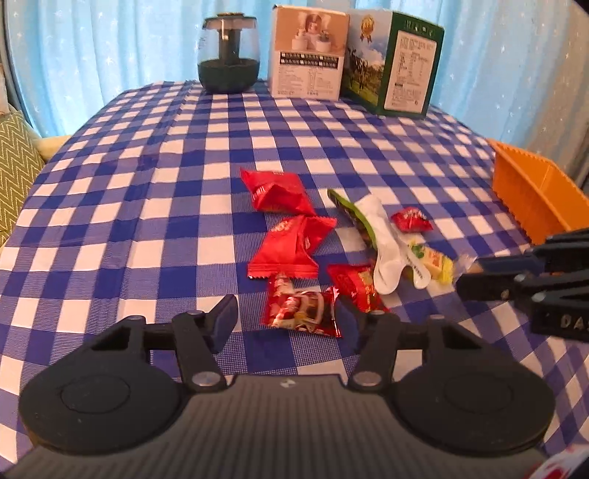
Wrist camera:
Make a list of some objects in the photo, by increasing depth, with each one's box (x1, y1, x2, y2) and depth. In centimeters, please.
red candy wrapper: [263, 273, 341, 338], 15.4 cm
red candy wrapper: [327, 264, 388, 312], 17.3 cm
red candy wrapper: [247, 215, 336, 279], 18.3 cm
white green plastic wrapper: [330, 190, 431, 295], 18.5 cm
yellow candy: [409, 242, 453, 284], 19.7 cm
red candy wrapper: [240, 169, 316, 216], 22.1 cm
red candy wrapper: [391, 207, 433, 232], 23.1 cm
green milk carton box: [341, 9, 444, 118], 38.0 cm
dark green humidifier: [198, 13, 260, 94], 46.4 cm

